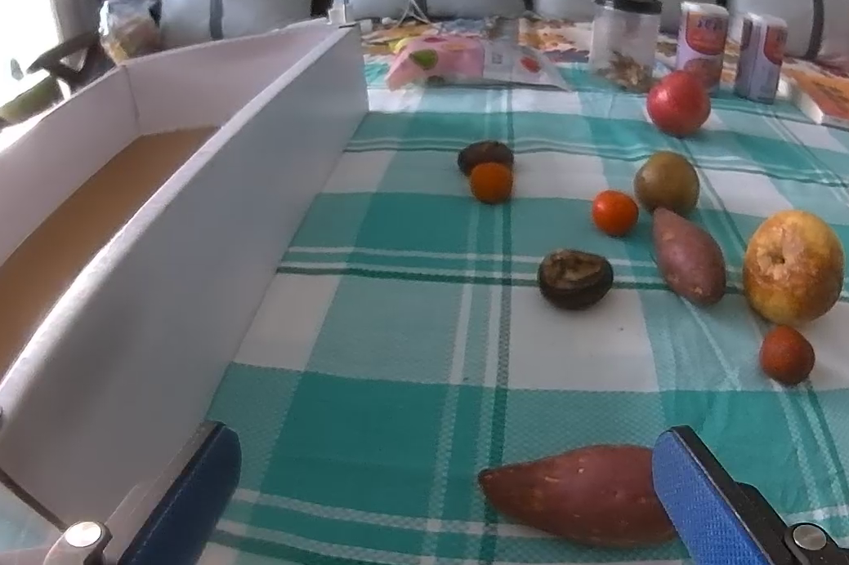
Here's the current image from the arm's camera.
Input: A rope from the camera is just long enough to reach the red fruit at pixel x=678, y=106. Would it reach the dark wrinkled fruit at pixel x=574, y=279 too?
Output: yes
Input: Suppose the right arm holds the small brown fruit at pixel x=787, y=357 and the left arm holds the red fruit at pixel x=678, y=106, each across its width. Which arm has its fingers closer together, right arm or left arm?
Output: right arm
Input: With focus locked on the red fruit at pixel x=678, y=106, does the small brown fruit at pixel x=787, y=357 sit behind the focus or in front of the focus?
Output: in front of the focus
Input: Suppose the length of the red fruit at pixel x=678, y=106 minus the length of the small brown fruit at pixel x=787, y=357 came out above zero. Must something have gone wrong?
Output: no
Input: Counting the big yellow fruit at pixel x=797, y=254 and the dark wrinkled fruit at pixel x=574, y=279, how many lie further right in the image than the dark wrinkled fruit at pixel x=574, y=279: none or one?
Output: one
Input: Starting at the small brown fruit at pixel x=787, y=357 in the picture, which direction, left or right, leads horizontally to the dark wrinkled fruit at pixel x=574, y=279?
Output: left
